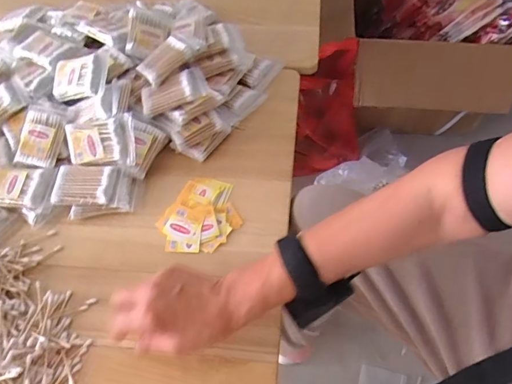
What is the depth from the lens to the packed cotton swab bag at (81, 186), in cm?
52.2
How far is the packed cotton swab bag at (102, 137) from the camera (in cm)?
53.1
